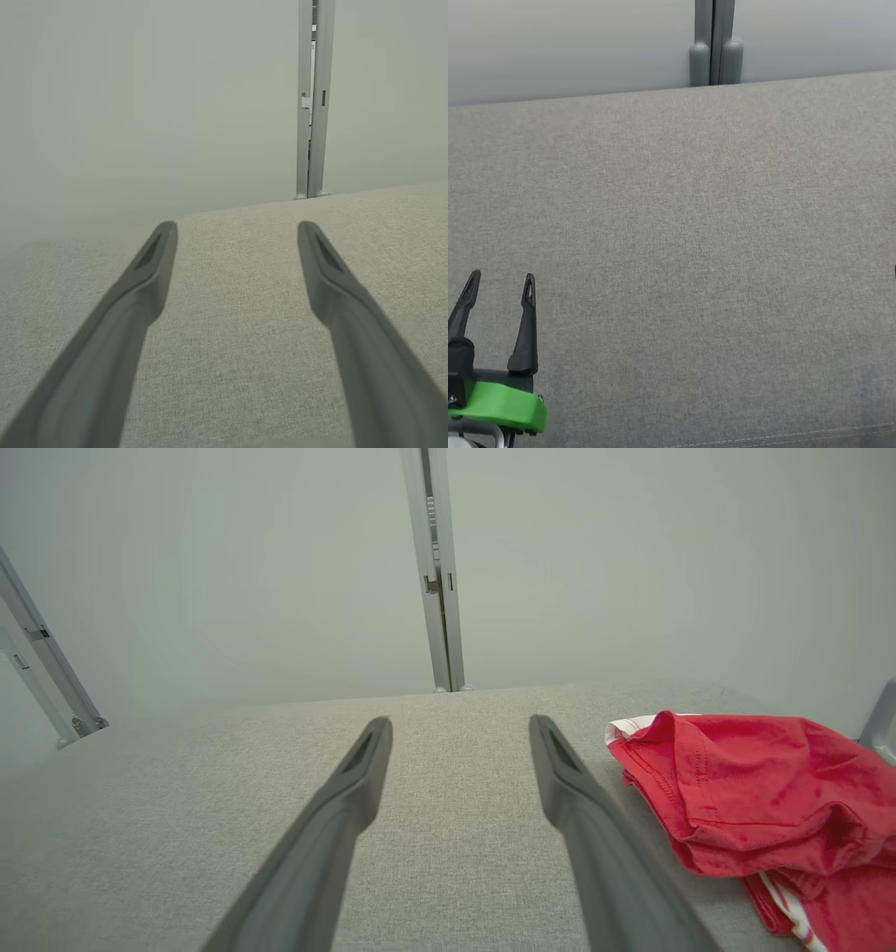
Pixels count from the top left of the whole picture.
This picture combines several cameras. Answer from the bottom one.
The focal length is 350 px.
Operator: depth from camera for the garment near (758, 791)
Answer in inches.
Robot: The camera is 8.2 inches from the garment near (758, 791).
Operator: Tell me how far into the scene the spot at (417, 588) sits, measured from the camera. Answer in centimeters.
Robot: Approximately 74.1 centimeters.
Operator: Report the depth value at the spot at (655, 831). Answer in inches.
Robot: 10.3 inches from the camera.
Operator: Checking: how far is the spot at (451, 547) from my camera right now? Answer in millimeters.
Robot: Depth: 694 millimeters.
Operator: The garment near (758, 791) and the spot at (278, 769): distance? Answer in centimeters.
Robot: Around 41.4 centimeters.
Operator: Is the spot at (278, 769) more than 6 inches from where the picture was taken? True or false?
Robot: True.
